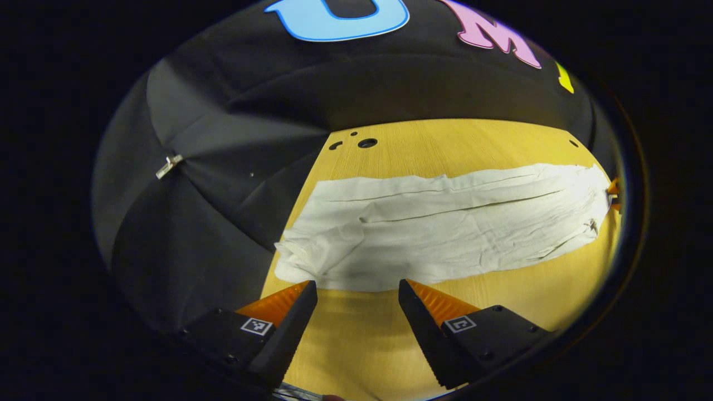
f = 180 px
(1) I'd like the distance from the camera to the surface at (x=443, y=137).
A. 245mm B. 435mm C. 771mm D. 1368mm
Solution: B
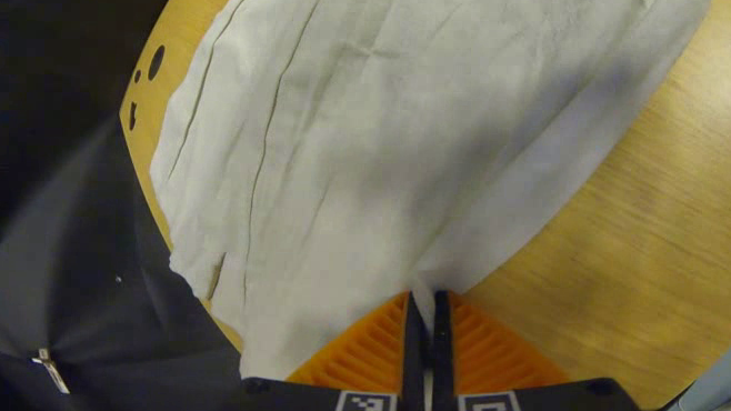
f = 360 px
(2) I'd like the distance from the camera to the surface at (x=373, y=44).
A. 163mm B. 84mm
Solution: A
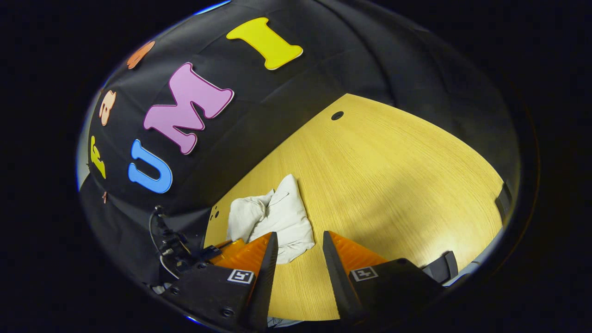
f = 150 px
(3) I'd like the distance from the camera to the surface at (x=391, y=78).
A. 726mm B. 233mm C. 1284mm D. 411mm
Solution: D
